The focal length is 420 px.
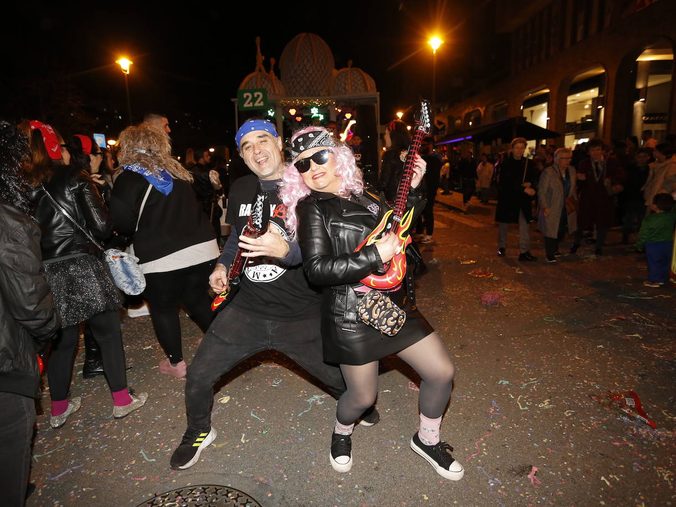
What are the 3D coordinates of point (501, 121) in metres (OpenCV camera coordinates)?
(5.91, -4.77, 15.19)

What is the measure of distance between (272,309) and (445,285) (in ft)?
13.5

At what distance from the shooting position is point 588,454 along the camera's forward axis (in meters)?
2.64

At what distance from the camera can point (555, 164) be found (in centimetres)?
699

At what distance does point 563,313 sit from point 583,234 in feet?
17.2

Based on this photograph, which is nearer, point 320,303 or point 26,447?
point 26,447

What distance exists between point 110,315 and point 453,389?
2.71 m

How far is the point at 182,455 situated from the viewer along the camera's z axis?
8.56 ft

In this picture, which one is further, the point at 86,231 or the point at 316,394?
the point at 316,394

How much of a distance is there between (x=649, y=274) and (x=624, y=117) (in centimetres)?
1408

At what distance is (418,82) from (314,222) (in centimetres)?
4585

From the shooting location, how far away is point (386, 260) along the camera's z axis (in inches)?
78.4

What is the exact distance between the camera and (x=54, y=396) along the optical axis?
3.07 metres

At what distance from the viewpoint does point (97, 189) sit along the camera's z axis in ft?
9.75

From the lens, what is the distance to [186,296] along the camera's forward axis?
134 inches

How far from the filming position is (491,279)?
635 centimetres

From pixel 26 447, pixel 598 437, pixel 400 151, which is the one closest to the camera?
pixel 26 447

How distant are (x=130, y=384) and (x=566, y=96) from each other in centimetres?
2293

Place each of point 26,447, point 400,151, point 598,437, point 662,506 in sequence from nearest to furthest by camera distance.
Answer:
point 26,447 < point 662,506 < point 598,437 < point 400,151

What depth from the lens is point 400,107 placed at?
150 ft

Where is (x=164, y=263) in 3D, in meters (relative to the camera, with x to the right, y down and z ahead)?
(-1.32, 0.07, 3.15)

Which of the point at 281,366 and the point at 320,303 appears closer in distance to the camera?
the point at 320,303

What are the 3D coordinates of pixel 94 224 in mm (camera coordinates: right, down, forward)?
(-1718, -205, 2919)
